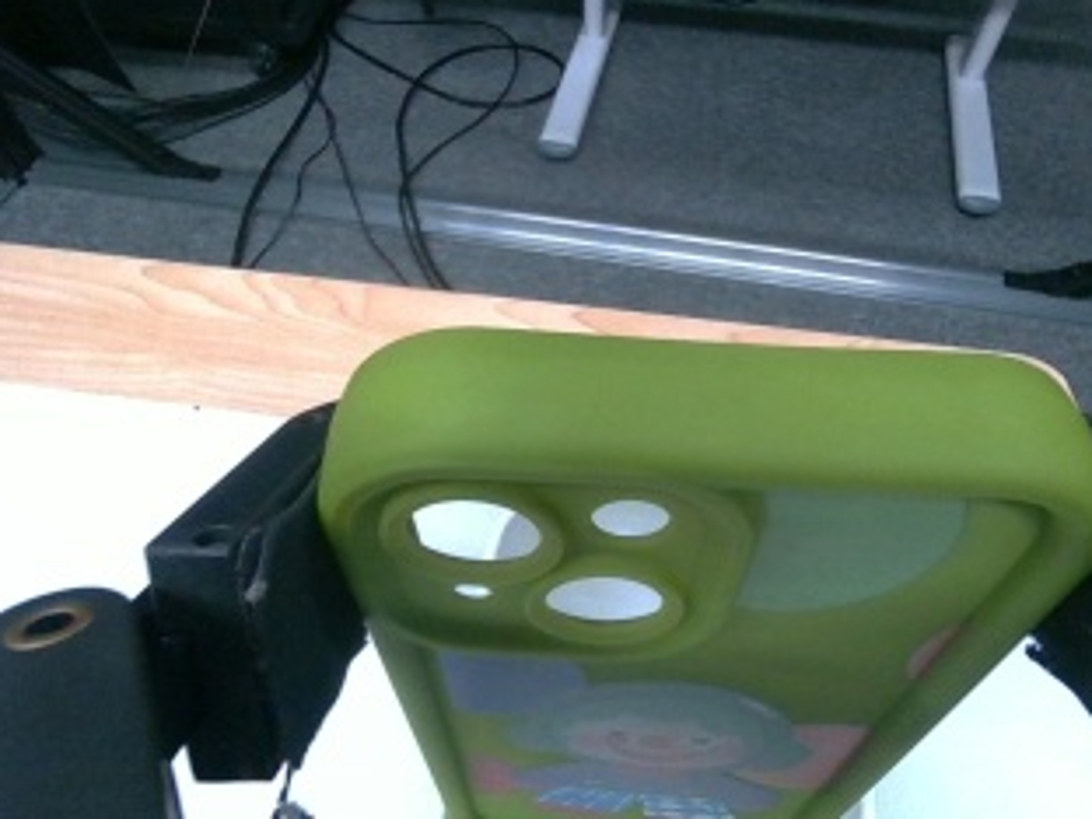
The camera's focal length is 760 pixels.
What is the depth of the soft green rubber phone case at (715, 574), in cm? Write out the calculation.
Real size ~ 7.3 cm
Edge pixels: (348, 574), (1083, 574)
Size in the image = 1083 - 348 = 735 px
Depth = focal length * real size / size in the image = 760 * 7.3 / 735 = 7.5 cm
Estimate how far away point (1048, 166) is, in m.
1.391
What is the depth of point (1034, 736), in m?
0.257
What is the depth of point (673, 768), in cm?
13.2
